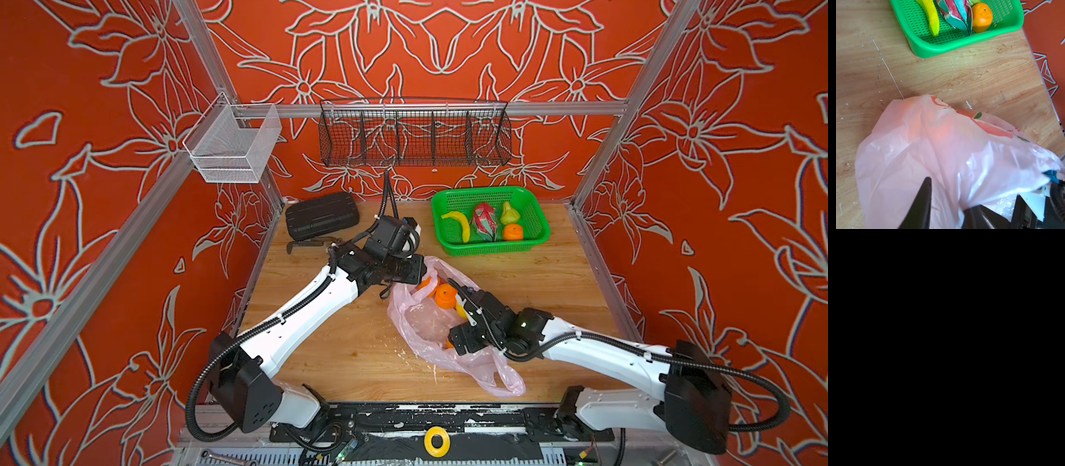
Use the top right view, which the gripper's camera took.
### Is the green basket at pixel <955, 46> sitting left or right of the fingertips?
right

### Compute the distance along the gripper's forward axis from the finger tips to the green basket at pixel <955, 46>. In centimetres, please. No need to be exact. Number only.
24

